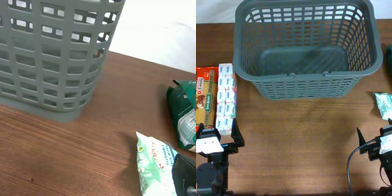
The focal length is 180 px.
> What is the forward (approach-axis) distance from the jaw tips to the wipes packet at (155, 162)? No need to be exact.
102 mm.
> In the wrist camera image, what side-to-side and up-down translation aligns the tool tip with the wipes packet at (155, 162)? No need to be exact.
91 mm to the right; 102 mm down.
